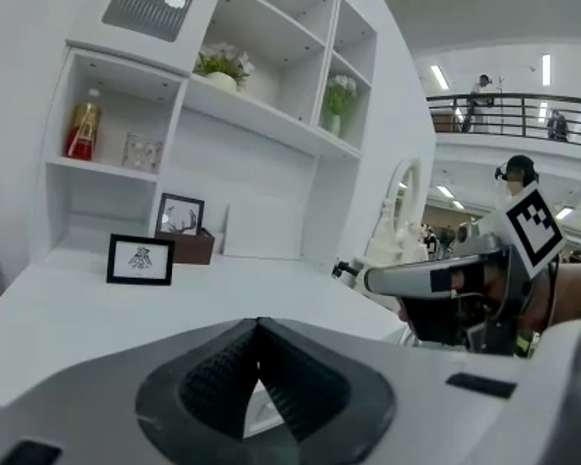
<question>What's the depth of the surface at (229, 103) in this frame?</question>
<answer>approx. 0.517 m</answer>
<question>Which one is deeper in the image, the surface at (155, 33) or the surface at (374, 172)?</question>
<answer>the surface at (374, 172)</answer>
<question>Range to the surface at (237, 190)?</question>
<answer>approx. 0.802 m</answer>
<question>Checking: how far is the surface at (68, 221) from my camera right now?</question>
<answer>approx. 0.440 m</answer>
